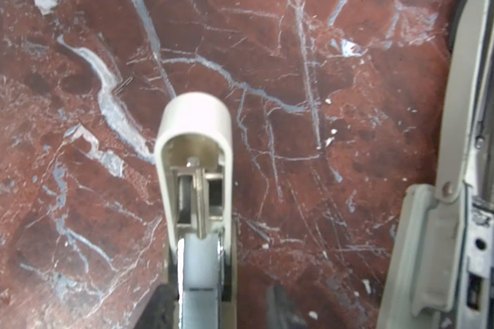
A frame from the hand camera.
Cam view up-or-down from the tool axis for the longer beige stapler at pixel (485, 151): up
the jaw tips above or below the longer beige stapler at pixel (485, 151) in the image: below
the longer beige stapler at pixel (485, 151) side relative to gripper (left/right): right
